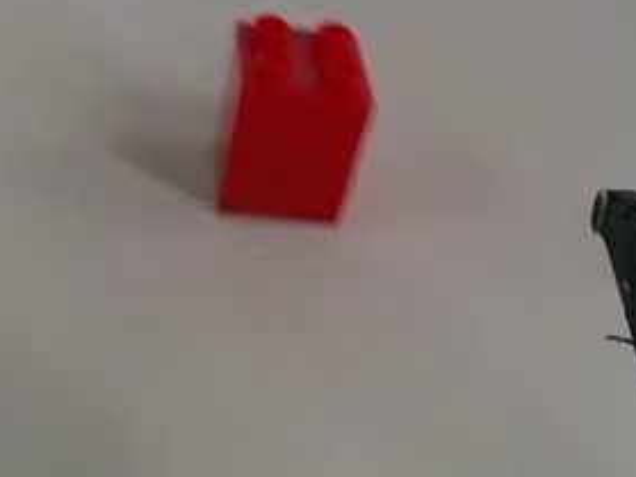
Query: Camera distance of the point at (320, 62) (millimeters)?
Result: 223 millimeters, roughly.
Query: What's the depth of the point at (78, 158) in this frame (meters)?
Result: Looks like 0.233 meters.
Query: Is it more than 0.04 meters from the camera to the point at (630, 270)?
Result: Yes
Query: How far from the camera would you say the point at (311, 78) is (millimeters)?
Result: About 218 millimeters.
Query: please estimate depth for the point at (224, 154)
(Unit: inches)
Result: Around 8.9 inches.
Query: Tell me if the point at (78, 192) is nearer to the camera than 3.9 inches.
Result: No
